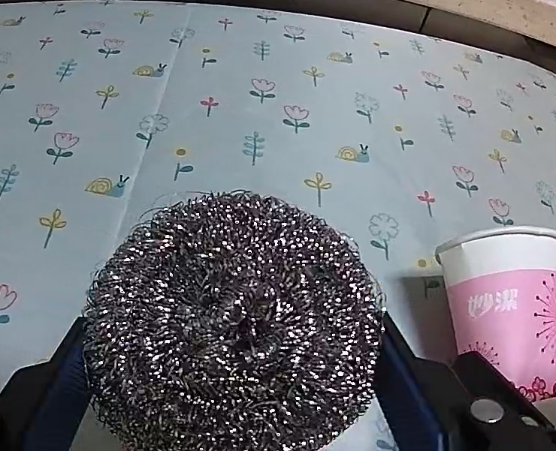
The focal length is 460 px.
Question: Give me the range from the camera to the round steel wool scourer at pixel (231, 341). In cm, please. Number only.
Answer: 10

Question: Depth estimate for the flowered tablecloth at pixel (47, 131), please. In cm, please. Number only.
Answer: 23

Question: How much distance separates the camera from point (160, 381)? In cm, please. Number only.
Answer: 10

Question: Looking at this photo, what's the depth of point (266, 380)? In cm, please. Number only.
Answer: 10

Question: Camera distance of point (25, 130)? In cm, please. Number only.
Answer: 23

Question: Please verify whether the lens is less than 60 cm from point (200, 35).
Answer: yes

